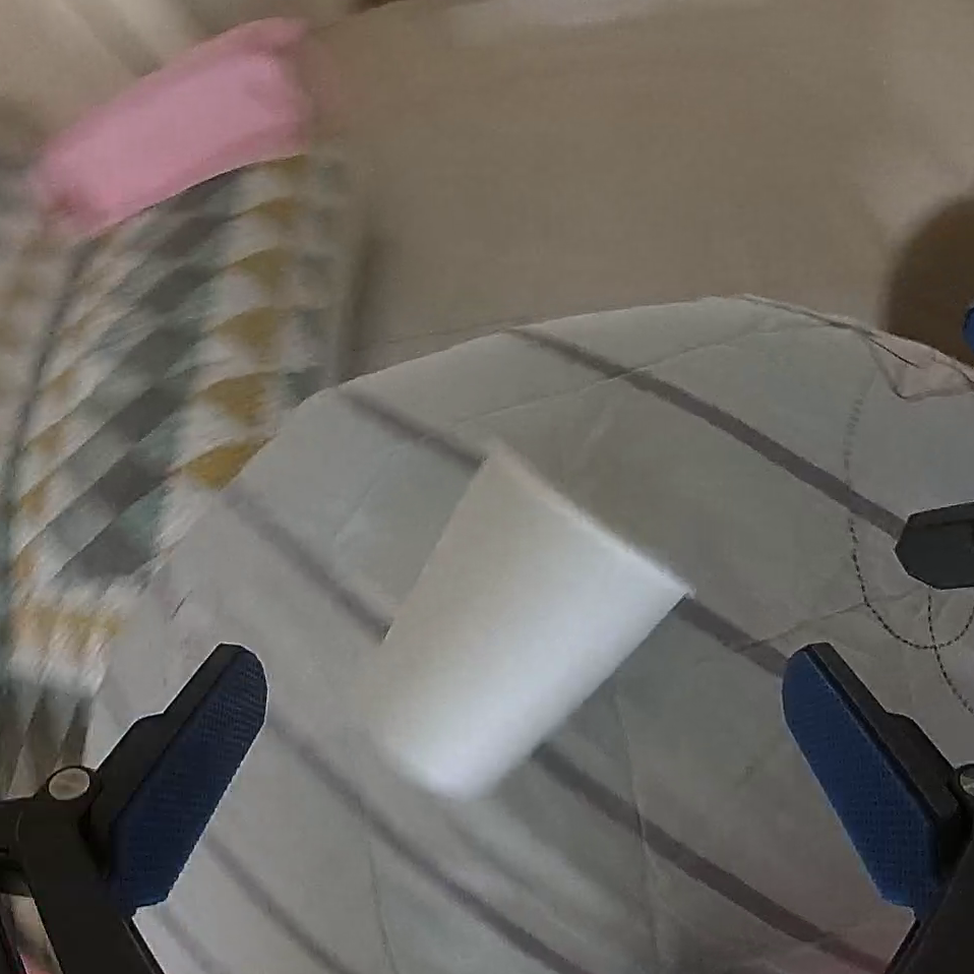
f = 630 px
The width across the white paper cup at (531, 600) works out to 2 in.
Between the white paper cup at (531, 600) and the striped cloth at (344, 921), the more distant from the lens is the striped cloth.
